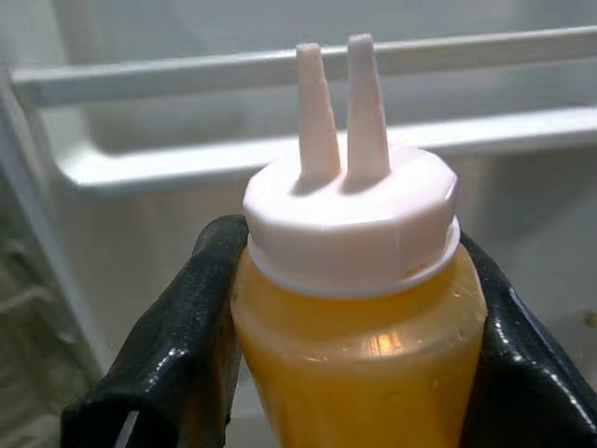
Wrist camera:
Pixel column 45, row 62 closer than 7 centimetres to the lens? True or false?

False

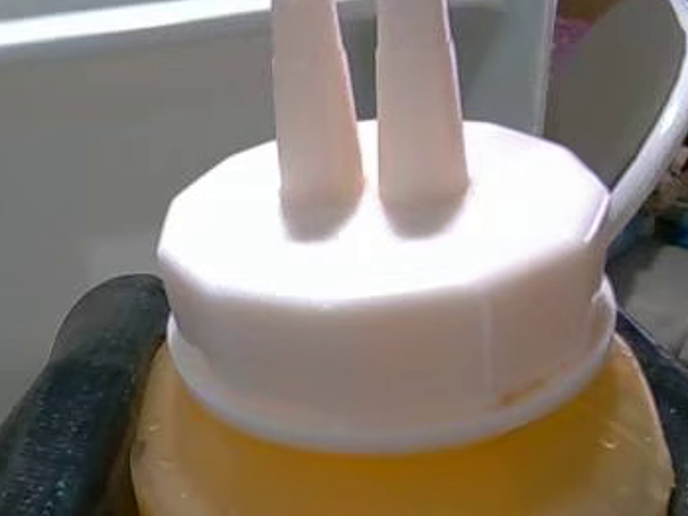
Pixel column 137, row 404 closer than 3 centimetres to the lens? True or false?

False

